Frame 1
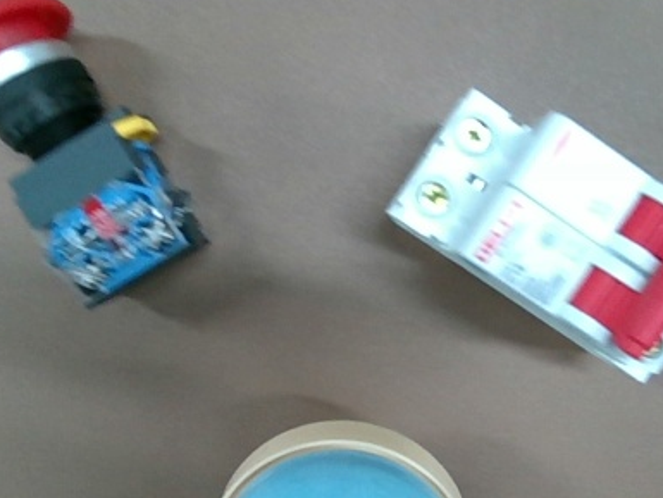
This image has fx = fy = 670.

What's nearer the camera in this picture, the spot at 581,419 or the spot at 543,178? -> The spot at 543,178
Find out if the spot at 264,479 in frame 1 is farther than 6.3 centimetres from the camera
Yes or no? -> Yes
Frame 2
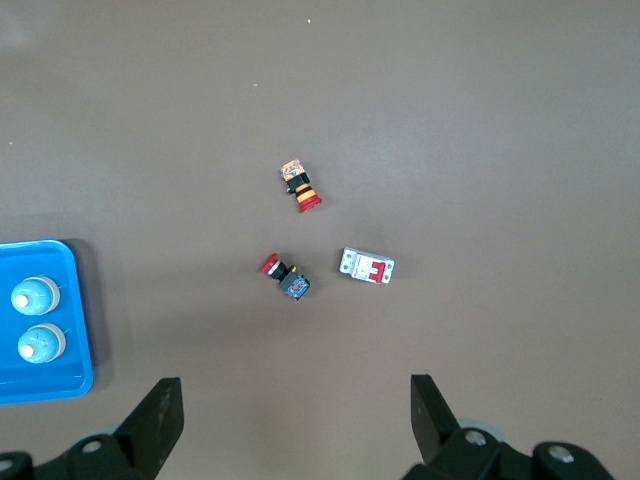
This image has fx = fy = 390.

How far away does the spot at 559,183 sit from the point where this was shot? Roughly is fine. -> 62 centimetres
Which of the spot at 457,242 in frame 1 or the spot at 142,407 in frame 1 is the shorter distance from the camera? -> The spot at 457,242 in frame 1
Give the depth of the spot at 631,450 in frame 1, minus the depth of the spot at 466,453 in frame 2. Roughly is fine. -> 10 centimetres
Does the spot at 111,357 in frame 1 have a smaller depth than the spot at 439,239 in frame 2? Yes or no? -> Yes
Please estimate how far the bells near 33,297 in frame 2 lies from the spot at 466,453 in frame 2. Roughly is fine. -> 71 centimetres
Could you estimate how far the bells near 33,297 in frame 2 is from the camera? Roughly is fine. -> 60 centimetres
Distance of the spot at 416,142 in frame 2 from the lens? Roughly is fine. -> 61 centimetres
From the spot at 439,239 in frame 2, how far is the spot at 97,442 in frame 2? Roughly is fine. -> 58 centimetres
